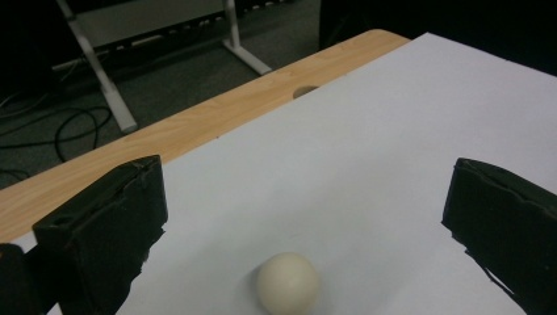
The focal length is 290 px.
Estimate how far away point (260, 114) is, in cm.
37.1
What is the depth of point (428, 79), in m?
0.377
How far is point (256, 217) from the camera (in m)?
0.242
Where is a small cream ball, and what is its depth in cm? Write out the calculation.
Pixel: (287, 282)
Edge pixels: (255, 283), (319, 283)
Size in pixels = 319 − 255 = 64 px
True size ≈ 4.0 cm
Depth = focal length × true size ÷ size in pixels = 290 × 4.0 ÷ 64 = 18.1 cm
